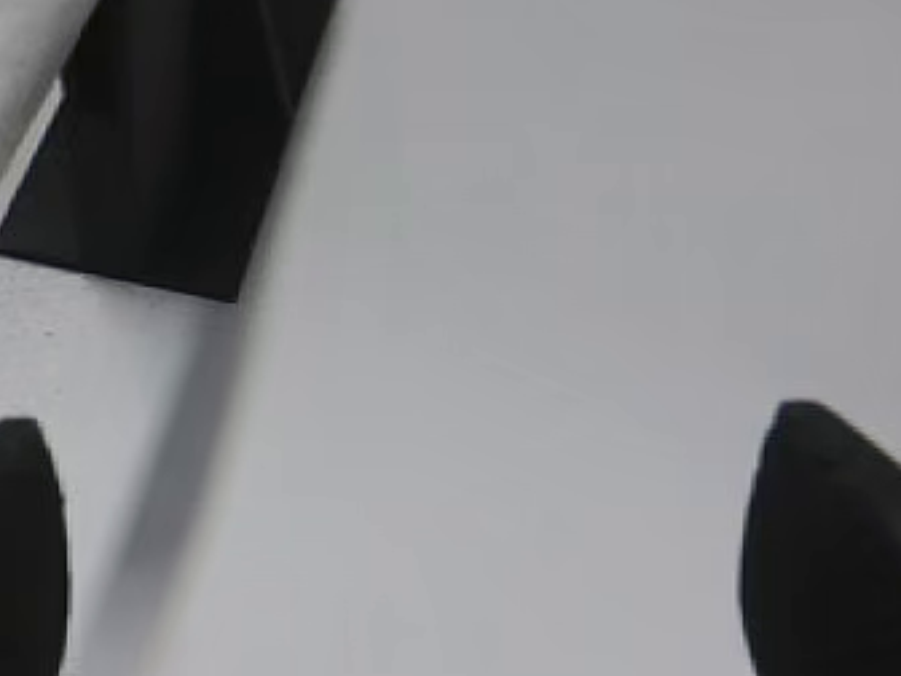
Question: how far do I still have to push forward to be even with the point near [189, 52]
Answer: 287 millimetres.

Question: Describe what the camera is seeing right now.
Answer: Most of the view is a plain, pale grey surface that looks smooth and slightly blurry. A flat black shape with a sharp corner is at the upper left, next to a pale bar-like edge, and a soft shadowy band runs down below it. Two dark gripper fingertips poke in at the lower left and lower right.

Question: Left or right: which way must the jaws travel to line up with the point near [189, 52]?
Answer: Left.

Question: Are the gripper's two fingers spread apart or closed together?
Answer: Spread apart

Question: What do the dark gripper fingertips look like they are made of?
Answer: They look like they are made of matte black plastic or rubber, though it's hard to be certain.

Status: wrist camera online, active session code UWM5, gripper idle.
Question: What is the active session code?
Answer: The active session code is UWM5.

